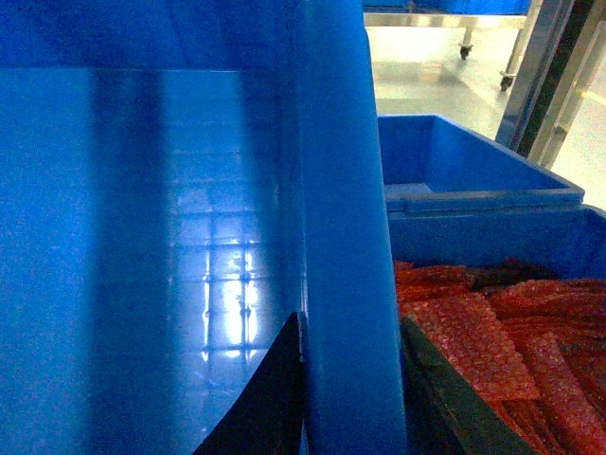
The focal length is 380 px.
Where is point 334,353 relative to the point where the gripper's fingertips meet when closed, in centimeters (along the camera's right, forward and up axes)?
(-0.4, -3.2, 0.1)

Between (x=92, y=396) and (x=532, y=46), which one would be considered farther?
(x=532, y=46)

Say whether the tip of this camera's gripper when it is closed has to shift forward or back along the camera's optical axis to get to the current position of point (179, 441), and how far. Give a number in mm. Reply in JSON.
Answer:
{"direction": "forward", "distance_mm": 91}

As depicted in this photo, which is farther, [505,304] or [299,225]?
[505,304]

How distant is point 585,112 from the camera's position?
68.3cm

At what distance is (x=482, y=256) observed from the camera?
0.469 metres

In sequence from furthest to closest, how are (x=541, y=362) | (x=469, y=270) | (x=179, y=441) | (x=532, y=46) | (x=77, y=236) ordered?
(x=532, y=46)
(x=469, y=270)
(x=541, y=362)
(x=77, y=236)
(x=179, y=441)

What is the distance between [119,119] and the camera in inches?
9.70

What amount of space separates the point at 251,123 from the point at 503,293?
0.315 meters

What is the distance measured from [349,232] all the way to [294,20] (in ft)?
0.191

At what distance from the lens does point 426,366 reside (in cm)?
7.8

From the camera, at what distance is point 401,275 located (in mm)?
417

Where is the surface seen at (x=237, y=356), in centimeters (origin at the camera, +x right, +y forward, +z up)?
(-4.0, 20.8, -6.8)

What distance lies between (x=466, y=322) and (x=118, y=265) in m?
0.309

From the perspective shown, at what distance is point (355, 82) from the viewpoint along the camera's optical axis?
8.8 centimetres

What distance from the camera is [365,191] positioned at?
0.256 feet

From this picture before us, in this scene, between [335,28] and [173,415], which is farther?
[173,415]

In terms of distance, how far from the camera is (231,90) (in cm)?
25.4

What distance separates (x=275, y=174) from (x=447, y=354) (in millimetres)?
230

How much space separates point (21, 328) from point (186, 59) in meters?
0.188

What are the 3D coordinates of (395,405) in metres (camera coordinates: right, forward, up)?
(0.015, 0.067, -0.030)

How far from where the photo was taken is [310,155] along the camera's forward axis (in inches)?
3.20

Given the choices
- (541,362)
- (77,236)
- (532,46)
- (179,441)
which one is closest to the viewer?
(179,441)

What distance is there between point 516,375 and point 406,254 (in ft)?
0.567

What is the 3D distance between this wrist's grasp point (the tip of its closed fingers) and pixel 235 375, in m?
0.127

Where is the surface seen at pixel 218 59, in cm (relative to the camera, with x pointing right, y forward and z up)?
(-6.0, 24.8, 11.5)

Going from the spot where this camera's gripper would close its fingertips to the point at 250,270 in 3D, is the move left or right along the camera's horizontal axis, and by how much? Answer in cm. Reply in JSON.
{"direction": "left", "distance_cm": 4.4}
